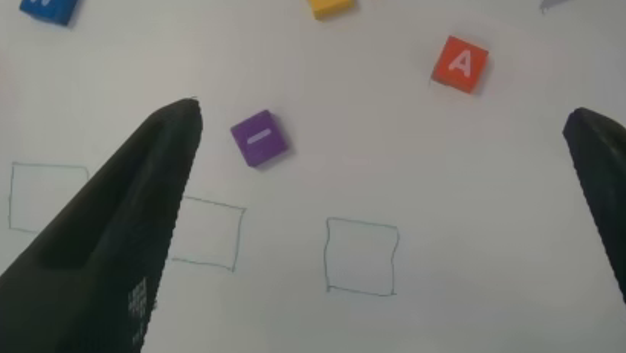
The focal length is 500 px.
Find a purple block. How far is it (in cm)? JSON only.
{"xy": [258, 136], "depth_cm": 34.1}
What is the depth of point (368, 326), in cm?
33.8
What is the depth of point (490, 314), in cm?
33.7
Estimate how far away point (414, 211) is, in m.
0.347
